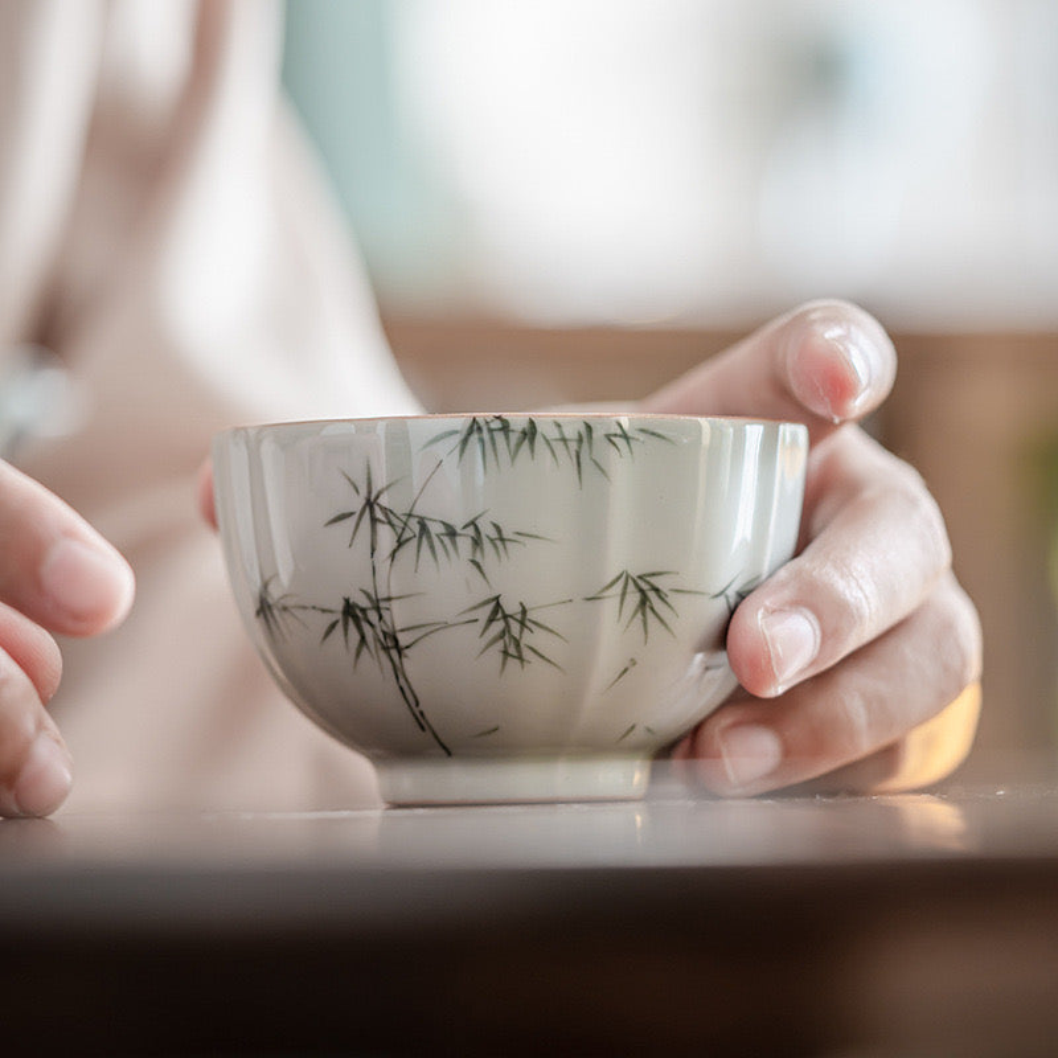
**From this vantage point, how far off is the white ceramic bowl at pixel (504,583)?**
Its depth is about 0.310 m.

